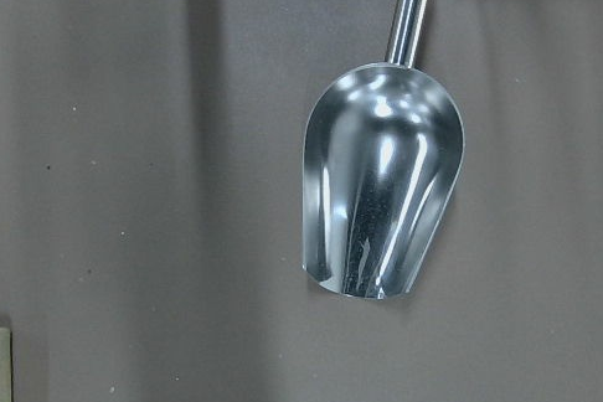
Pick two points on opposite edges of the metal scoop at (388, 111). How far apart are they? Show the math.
Physical span ≈ 8.6 cm
Edge pixels: (313, 111), (457, 111)
Span in pixels = 457 − 313 = 144 px
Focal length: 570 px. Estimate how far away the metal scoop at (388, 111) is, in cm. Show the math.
Distance from the camera = focal length × physical span ÷ span in pixels = 570 × 8.6 ÷ 144 = 34.0 cm
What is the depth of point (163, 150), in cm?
38.7
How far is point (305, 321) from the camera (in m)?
0.379
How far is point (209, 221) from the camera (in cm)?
38.4
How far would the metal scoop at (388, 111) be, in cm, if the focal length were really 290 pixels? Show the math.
Distance from the camera = focal length × physical span ÷ span in pixels = 290 × 8.6 ÷ 144 = 17.3 cm
